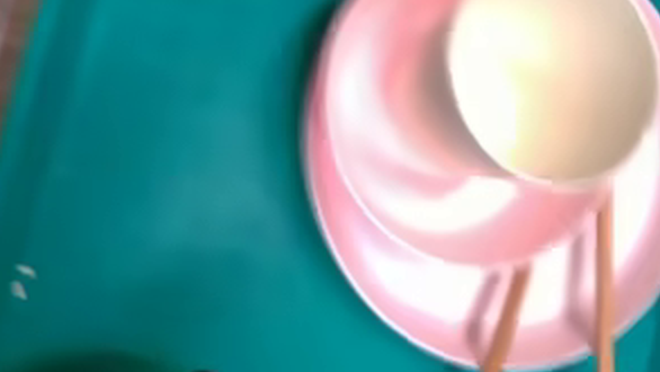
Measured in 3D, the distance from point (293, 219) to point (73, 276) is 8 centimetres.
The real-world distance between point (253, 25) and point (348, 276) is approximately 10 centimetres.
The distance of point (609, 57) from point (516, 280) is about 10 centimetres.
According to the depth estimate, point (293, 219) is 29 centimetres from the camera.
